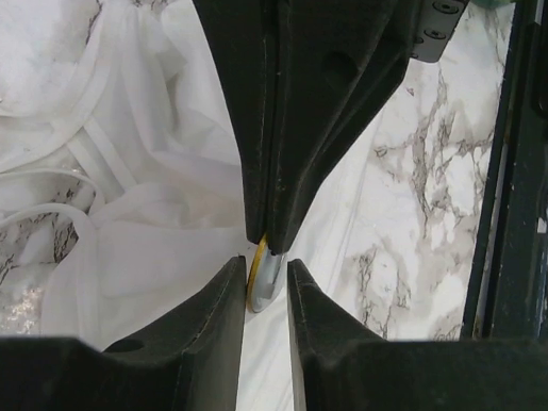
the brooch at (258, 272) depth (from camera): 0.142 m
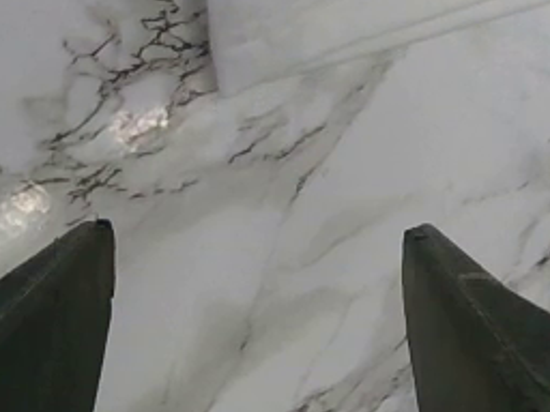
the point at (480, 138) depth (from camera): 0.256 m
